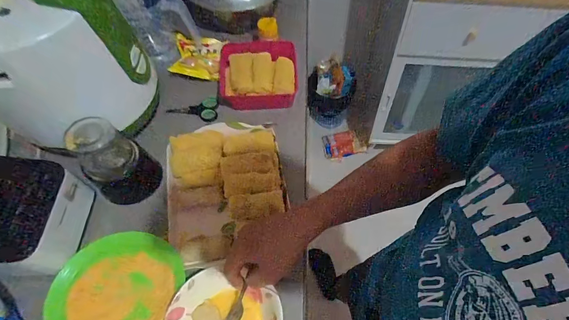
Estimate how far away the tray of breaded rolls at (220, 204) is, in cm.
55.8
